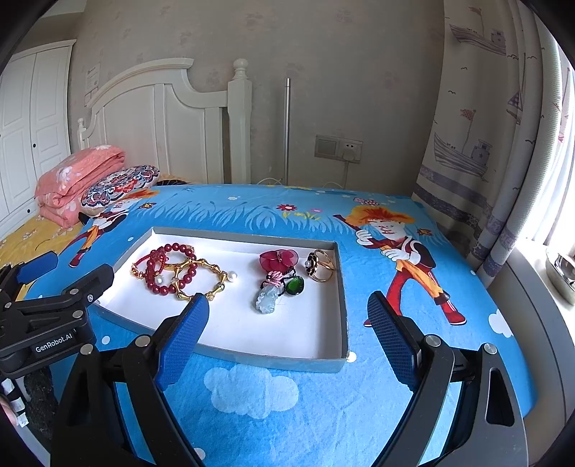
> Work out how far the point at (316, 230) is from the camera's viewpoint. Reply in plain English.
The depth of the point at (316, 230) is 37.9 cm.
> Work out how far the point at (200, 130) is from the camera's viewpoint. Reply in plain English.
The depth of the point at (200, 130) is 80.5 cm.
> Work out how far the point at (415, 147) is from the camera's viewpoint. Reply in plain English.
The depth of the point at (415, 147) is 67.7 cm.
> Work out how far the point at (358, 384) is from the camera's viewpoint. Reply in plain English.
The depth of the point at (358, 384) is 16.0 cm.
